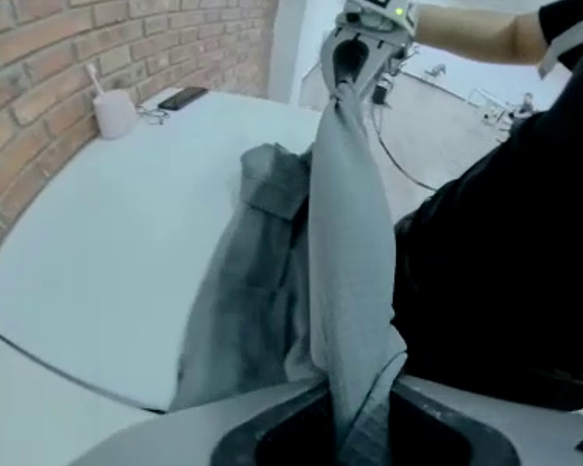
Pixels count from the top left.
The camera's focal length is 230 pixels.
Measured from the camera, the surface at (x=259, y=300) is 12 inches away.
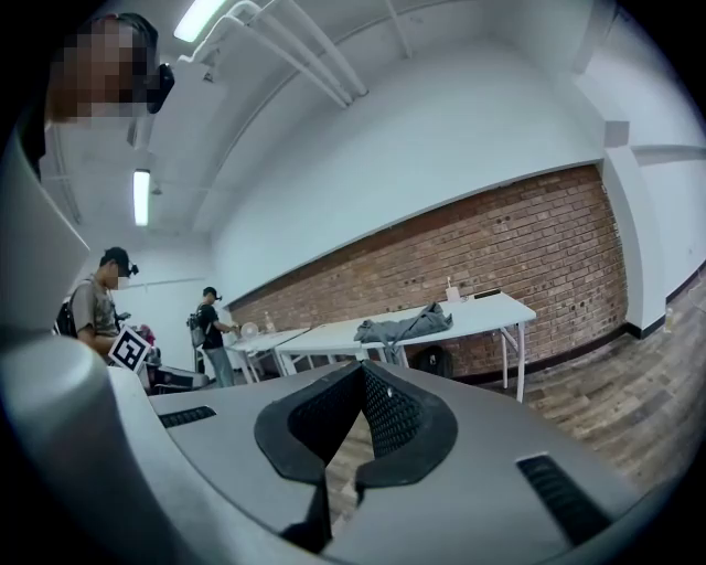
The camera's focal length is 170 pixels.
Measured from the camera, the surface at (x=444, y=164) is 36 inches away.
